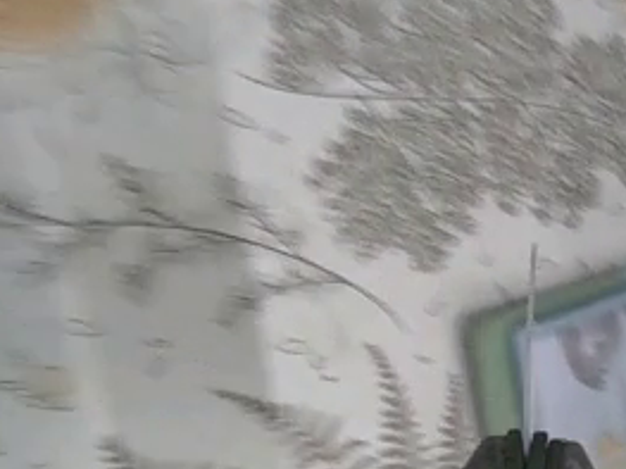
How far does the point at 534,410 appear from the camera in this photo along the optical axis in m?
0.291

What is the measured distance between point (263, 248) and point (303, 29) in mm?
56

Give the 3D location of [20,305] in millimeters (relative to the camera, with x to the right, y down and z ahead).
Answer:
(-64, 17, 249)

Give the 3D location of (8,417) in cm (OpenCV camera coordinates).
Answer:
(-6.7, 4.2, 24.8)

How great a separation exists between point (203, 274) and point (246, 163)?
0.098ft

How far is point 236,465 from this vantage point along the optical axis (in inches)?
10.57

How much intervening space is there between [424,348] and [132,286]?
0.081m

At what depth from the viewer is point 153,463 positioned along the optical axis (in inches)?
10.26

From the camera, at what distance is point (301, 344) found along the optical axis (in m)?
0.274

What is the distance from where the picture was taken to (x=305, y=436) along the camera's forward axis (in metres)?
0.275

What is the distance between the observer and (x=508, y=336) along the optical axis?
0.297 metres

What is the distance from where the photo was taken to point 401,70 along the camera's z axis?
0.926 ft

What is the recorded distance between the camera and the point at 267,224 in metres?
0.270

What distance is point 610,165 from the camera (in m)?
0.310

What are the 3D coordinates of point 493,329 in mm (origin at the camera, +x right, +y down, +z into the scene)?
(53, 28, 296)
